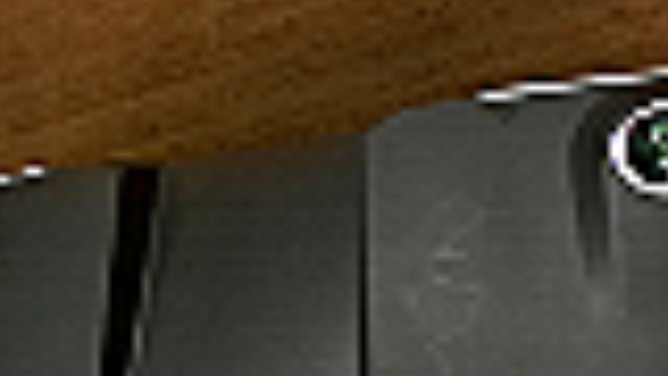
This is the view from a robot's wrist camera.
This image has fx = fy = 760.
Pixel (x=212, y=37) or pixel (x=505, y=146), which one's closer? Answer: Pixel (x=505, y=146).
What's the z-distance of pixel (x=321, y=221) from the camera? Answer: About 53.8 cm.
What's the distance to pixel (x=129, y=355) from the camera position? Answer: About 52.7 cm.
Quick one: depth of pixel (x=237, y=54)? Answer: About 81.2 cm.
Find the distance between pixel (x=171, y=229) and the camera. Answer: About 57.5 cm.
Tell me the distance from the viewpoint to pixel (x=12, y=4). Answer: About 93.7 cm.
